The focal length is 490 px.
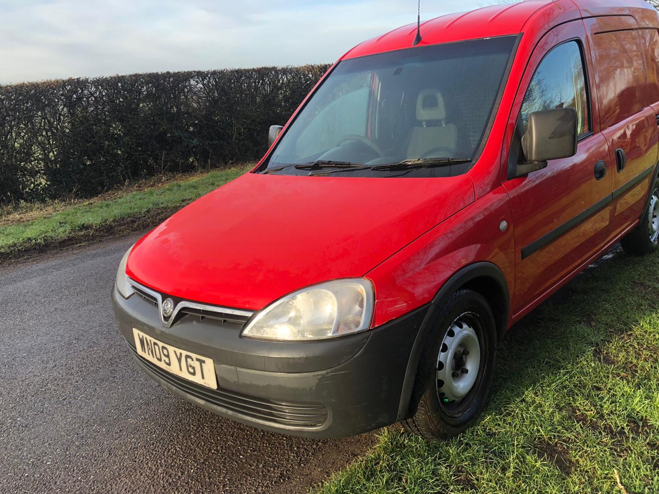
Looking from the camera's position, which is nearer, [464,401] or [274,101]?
[464,401]

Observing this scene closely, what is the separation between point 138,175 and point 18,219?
118 inches

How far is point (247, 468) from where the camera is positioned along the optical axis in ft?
7.60

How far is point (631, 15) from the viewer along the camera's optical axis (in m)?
3.87

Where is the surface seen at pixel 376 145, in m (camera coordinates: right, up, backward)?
(0.28, 0.60, -2.88)

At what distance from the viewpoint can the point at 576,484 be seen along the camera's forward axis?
2.00 m

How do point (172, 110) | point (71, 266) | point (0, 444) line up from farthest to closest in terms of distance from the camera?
point (172, 110) → point (71, 266) → point (0, 444)

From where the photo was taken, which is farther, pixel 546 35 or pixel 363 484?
pixel 546 35

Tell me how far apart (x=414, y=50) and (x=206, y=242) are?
182 centimetres

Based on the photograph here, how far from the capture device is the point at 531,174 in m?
2.59

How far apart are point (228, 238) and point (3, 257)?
4944mm

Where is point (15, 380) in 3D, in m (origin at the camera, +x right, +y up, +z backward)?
(-2.06, -0.88, -3.24)

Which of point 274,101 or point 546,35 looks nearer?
point 546,35

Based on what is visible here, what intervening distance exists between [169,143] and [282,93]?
3.34 m

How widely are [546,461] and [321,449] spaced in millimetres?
1028

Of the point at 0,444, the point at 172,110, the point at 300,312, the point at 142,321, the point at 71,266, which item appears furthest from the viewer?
the point at 172,110

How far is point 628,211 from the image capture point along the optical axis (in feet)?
12.3

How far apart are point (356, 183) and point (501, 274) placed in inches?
34.1

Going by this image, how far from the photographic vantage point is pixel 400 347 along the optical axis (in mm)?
1904

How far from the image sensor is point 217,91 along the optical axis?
1128 cm

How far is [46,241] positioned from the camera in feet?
20.7

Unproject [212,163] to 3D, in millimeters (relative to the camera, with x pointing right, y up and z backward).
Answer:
(-2799, 1990, -11701)

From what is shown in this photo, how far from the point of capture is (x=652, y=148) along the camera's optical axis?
13.0 ft
